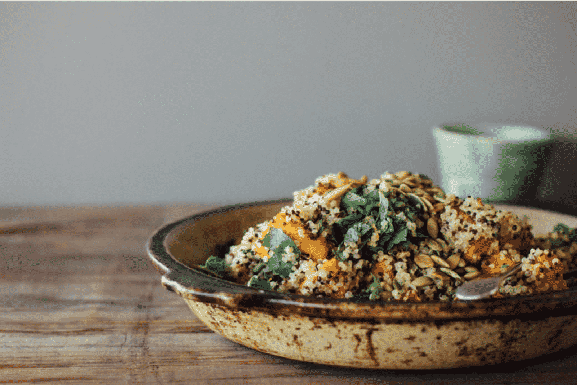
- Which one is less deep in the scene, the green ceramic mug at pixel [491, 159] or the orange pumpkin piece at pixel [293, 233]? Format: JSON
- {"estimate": "orange pumpkin piece"}
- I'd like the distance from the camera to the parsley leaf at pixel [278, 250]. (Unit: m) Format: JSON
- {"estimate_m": 0.394}
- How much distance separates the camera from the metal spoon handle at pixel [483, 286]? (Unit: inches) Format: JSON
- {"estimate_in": 13.9}
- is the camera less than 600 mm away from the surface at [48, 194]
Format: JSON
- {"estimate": false}
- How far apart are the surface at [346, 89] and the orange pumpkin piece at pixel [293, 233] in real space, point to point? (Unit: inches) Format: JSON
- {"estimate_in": 18.3}
